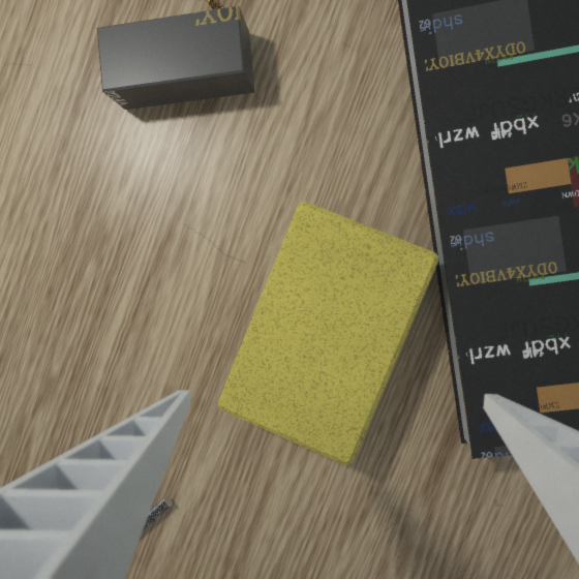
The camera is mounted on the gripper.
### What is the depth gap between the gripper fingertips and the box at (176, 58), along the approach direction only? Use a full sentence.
The approach depth from the fingertips to the box at (176, 58) is about 0.096 meters.

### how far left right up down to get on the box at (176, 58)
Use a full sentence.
The horizontal and vertical correction to target the box at (176, 58) is 0.062 meters left and 0.107 meters up.

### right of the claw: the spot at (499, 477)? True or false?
True

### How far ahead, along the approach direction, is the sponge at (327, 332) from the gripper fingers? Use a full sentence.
The approach depth from the fingertips to the sponge at (327, 332) is about 0.064 meters.

